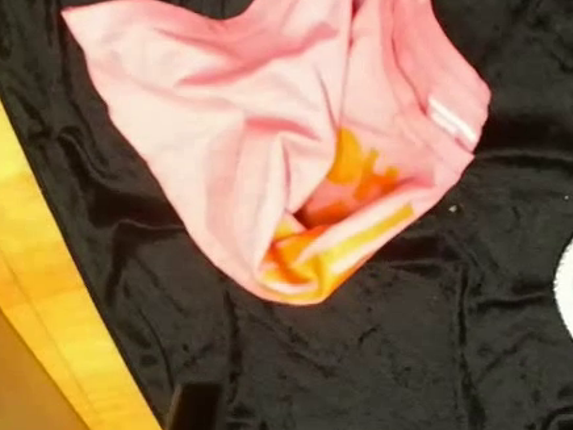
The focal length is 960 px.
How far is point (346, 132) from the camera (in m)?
0.578
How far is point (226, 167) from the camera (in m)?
0.587
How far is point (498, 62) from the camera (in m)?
0.590
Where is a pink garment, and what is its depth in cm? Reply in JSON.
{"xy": [296, 109], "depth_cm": 55.1}
